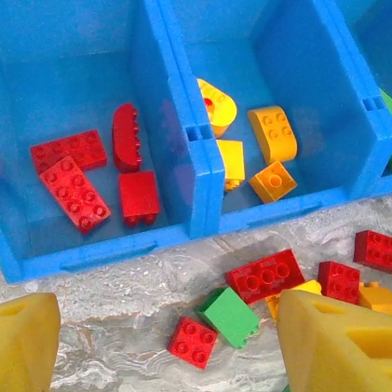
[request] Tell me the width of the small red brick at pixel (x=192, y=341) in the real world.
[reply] 3.5 centimeters
